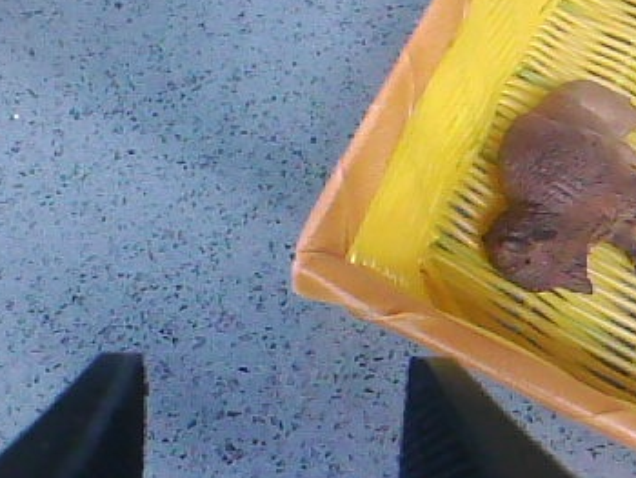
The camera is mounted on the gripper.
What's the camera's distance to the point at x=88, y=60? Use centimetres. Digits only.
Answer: 33.9
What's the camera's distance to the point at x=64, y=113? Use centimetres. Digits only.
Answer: 32.8
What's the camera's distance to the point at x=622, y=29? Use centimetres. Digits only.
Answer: 35.5
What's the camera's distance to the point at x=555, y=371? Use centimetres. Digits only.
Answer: 22.4
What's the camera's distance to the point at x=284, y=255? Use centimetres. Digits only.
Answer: 31.4
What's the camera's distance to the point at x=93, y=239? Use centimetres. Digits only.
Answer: 31.0
